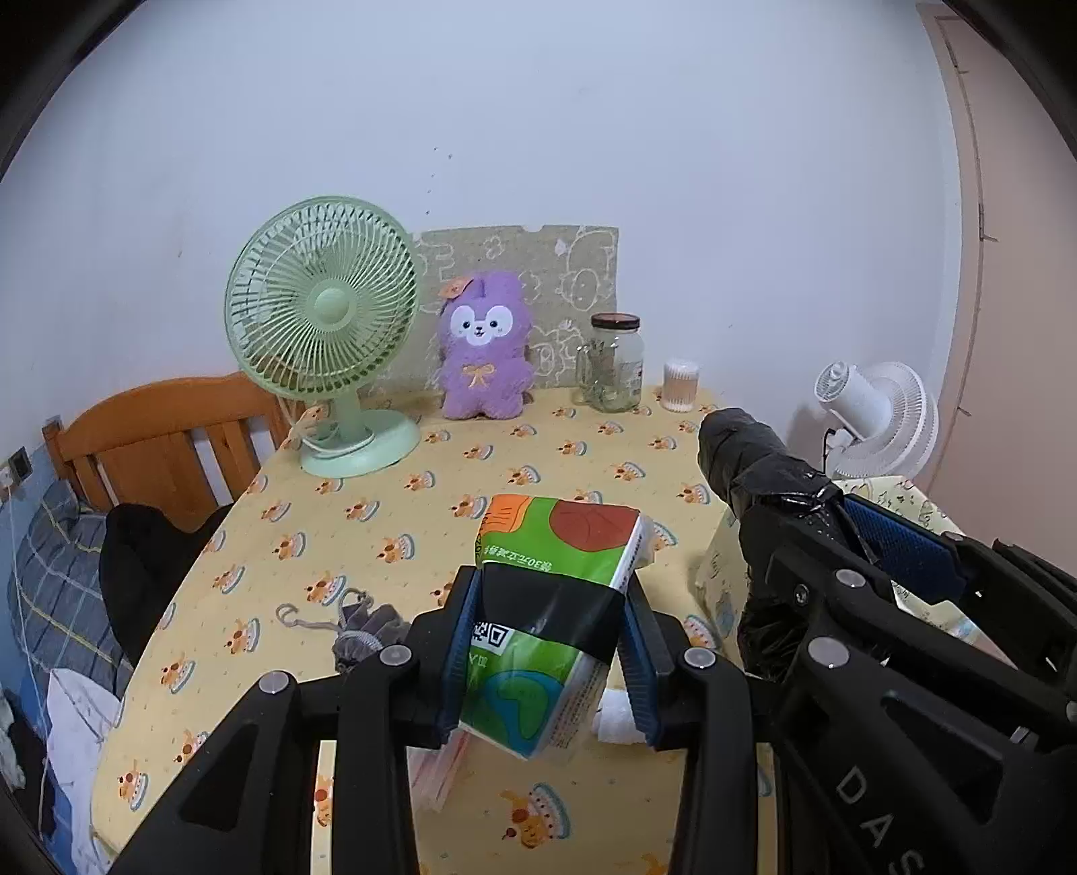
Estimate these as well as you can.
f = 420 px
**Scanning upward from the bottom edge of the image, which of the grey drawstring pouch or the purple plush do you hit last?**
the purple plush

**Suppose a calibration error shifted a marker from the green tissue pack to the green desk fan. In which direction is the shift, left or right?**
left

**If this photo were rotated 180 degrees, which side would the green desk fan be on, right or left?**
right

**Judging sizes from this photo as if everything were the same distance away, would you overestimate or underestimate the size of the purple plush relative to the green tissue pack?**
underestimate

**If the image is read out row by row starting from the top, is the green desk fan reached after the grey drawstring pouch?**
no

